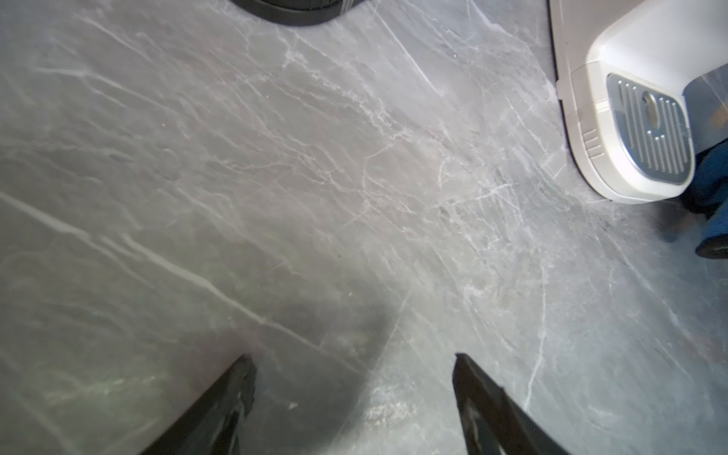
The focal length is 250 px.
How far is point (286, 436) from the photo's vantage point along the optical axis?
101mm

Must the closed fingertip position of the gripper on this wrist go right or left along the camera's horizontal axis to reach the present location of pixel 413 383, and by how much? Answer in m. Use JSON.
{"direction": "right", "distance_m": 0.027}

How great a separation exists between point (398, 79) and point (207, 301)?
141mm

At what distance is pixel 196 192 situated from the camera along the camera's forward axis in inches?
4.03

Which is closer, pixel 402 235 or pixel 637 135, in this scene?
pixel 402 235

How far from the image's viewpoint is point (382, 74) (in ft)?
0.464

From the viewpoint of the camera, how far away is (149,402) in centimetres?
8.8

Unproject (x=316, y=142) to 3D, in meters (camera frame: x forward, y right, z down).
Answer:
(0.123, -0.020, -0.037)

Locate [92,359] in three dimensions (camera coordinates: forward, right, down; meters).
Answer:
(0.085, -0.088, 0.042)

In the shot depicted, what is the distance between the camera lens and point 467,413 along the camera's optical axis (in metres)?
0.085

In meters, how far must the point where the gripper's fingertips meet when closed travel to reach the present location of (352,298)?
0.029

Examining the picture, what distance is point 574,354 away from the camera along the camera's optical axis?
16.2cm

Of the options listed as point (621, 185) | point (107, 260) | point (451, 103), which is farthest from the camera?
point (621, 185)

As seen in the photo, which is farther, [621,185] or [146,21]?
[621,185]

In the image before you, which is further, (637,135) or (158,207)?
(637,135)

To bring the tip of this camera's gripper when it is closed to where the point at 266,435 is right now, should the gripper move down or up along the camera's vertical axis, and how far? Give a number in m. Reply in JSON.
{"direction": "down", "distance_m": 0.026}

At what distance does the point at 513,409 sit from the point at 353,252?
0.252 feet

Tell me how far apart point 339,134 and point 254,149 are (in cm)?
4.1

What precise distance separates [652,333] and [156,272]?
321mm

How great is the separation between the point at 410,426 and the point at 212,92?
16.6 centimetres

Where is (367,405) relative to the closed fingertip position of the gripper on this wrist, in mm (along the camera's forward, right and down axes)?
(18, 5, 25)

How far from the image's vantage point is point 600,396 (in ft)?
0.540

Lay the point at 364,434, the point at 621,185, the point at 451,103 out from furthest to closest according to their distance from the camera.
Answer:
the point at 621,185
the point at 451,103
the point at 364,434

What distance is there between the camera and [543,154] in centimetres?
18.0

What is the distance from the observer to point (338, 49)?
0.134 m

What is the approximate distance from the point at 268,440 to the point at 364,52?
0.176 m

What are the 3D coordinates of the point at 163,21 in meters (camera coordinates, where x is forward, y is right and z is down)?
(0.107, -0.081, -0.080)
